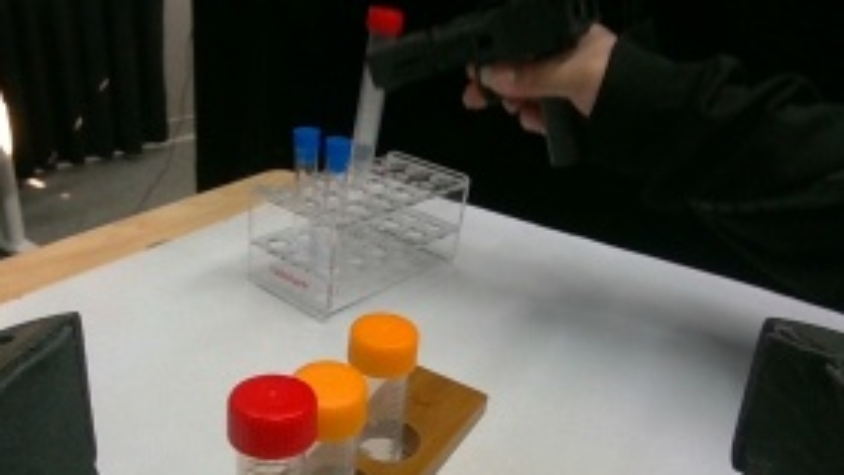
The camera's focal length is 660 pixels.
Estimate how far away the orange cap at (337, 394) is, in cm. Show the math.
Physical size: about 2.0 cm
Opposite edges: (326, 361), (350, 433)
Size in the image = sqrt((350 - 326)^2 + (433 - 361)^2) = 76 px
Depth = focal length * physical size / size in the image = 660 * 2.0 / 76 = 17.4 cm
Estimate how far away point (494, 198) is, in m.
1.125
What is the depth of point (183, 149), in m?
2.734
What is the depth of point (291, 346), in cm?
41.4
